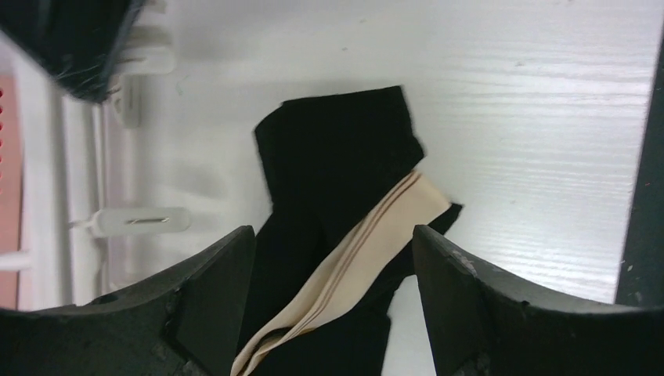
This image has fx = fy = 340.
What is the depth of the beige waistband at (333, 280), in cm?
22.5
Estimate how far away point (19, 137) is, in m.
0.318
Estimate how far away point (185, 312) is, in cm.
7.9
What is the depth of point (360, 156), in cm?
21.4
